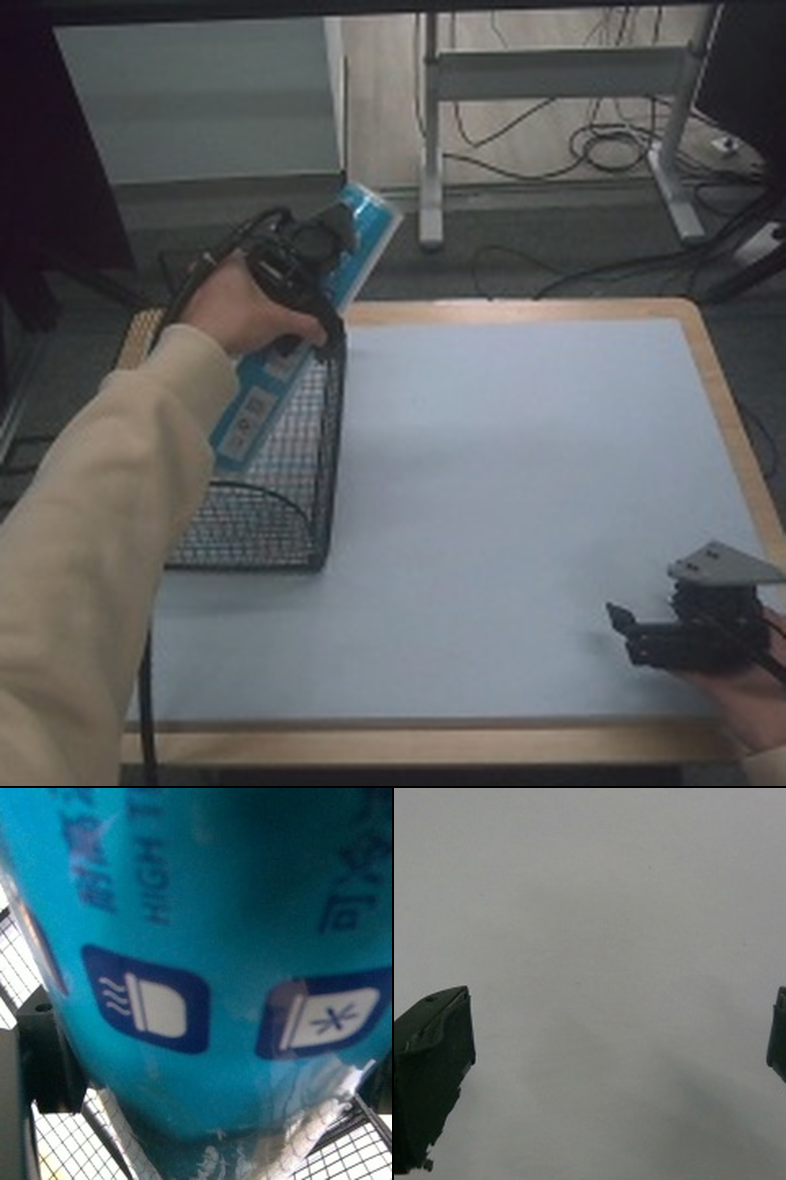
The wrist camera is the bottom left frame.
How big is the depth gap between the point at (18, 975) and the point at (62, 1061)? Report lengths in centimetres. Approx. 23.7cm.
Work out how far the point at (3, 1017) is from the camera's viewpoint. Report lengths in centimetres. Approx. 32.3cm.
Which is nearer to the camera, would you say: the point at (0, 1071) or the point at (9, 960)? The point at (0, 1071).
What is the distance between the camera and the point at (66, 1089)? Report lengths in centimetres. Approx. 8.2cm.
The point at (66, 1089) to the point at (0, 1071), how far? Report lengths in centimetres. Approx. 2.1cm.
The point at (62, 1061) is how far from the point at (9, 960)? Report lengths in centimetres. Approx. 27.8cm.
